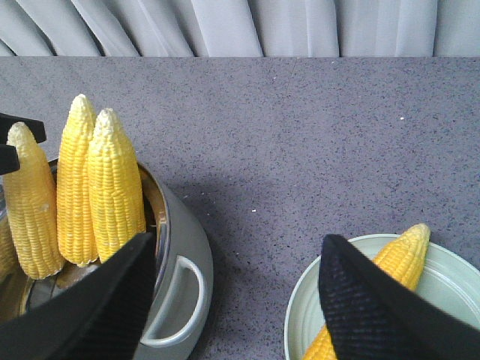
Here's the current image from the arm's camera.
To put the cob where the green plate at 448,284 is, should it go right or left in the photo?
Right
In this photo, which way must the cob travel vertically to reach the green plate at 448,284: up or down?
Down
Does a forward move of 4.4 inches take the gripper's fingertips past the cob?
No
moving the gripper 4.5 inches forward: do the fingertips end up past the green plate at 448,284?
No
